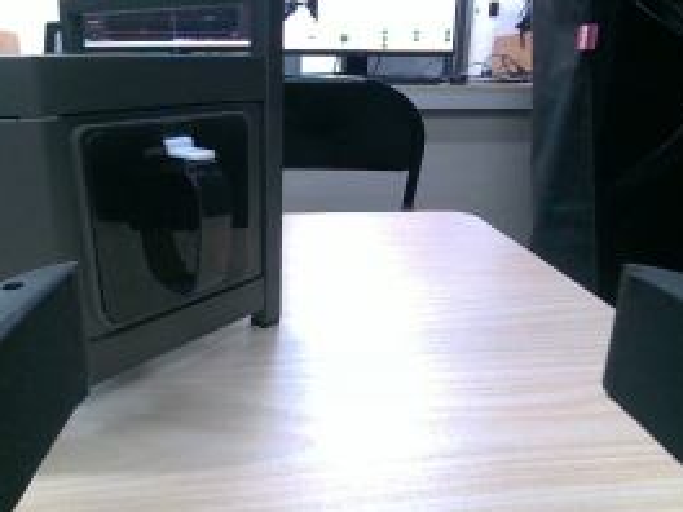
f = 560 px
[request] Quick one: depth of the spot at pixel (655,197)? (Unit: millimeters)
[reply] 1322 mm
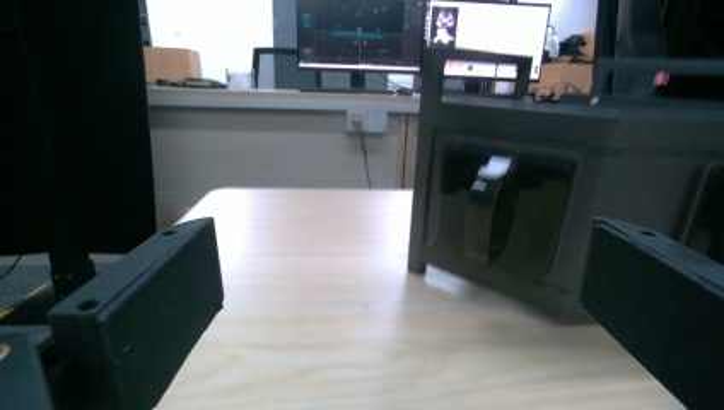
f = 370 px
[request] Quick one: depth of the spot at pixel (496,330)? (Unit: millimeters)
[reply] 214 mm
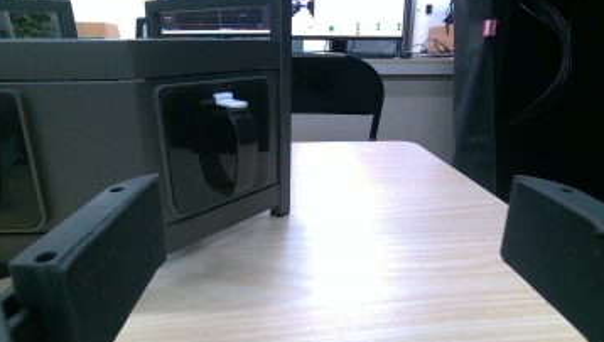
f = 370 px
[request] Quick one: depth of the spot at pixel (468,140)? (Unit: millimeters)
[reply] 1197 mm
